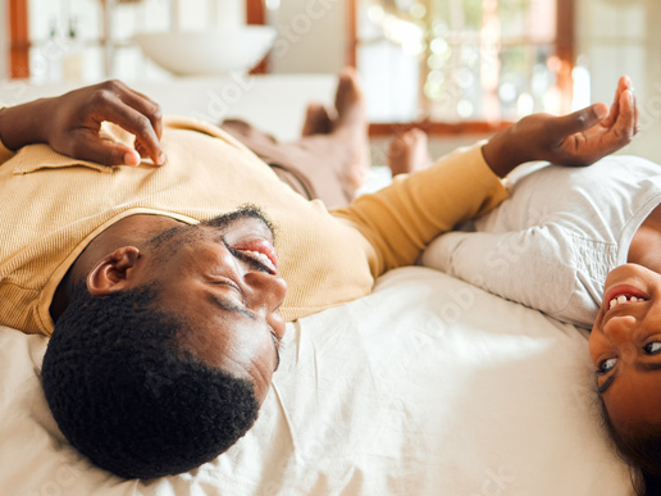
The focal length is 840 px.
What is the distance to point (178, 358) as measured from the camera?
2.32 feet

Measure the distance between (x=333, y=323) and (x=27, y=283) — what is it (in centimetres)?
33

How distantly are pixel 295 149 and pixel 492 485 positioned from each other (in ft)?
3.54

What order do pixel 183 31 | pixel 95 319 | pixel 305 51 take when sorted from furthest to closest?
pixel 305 51 > pixel 183 31 > pixel 95 319

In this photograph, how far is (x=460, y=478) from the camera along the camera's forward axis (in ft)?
2.42

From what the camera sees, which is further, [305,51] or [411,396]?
[305,51]

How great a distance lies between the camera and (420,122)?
4.09m

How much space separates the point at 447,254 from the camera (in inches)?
45.9

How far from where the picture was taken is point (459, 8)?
4154 mm

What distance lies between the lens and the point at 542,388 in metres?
0.80

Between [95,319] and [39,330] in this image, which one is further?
[39,330]

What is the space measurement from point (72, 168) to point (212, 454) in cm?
48

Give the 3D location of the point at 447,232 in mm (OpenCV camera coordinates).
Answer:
(176, -22, 1257)

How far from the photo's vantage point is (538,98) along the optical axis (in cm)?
426

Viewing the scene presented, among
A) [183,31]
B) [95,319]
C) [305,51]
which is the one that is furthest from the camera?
[305,51]

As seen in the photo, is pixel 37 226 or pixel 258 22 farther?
pixel 258 22

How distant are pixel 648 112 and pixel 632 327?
3.23 meters

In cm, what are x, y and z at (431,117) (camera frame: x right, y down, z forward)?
(49, -64, 415)

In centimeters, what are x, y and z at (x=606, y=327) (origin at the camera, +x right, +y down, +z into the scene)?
(27, 8, 81)

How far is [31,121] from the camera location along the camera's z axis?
3.60 ft

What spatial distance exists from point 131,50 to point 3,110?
9.72ft

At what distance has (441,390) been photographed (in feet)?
2.55

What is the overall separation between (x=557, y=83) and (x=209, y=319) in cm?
385
